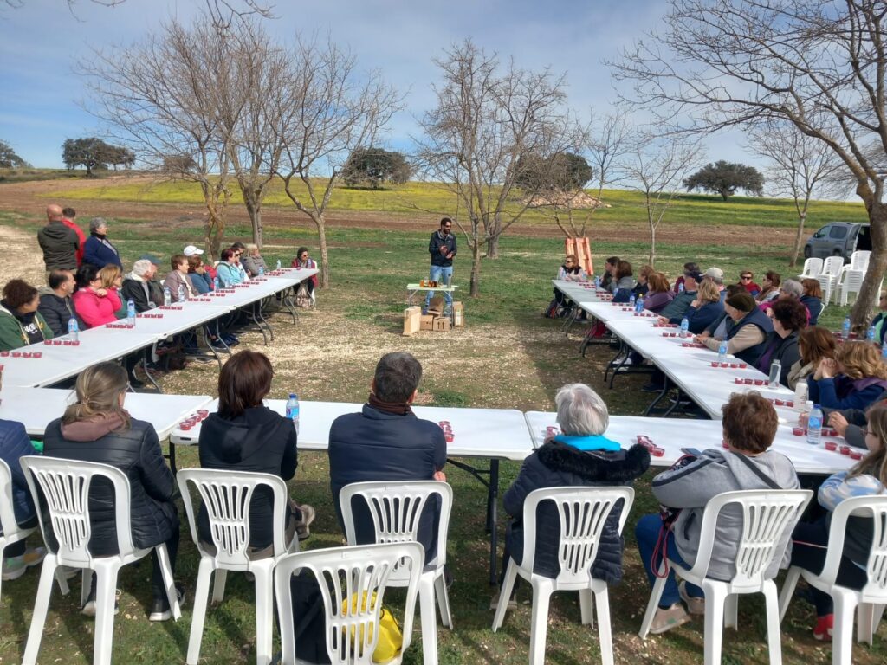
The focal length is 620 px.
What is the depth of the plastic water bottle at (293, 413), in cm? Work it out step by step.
Opposite edges: (296, 394), (296, 433)
True size ≈ 21.5 cm
Size in the image = 433 − 394 = 39 px
Depth = focal length × true size / size in the image = 620 × 21.5 / 39 = 341.8 cm
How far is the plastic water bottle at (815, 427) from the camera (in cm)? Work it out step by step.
Opposite edges: (815, 406), (812, 444)
True size ≈ 20.8 cm
Size in the image = √((815 − 812)² + (444 − 406)²) = 38 px
Depth = focal length × true size / size in the image = 620 × 20.8 / 38 = 339.4 cm
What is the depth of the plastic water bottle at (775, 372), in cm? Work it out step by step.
Opposite edges: (777, 360), (773, 388)
True size ≈ 20.5 cm
Size in the image = √((777 − 773)² + (388 − 360)²) = 28 px
Depth = focal length × true size / size in the image = 620 × 20.5 / 28 = 453.9 cm
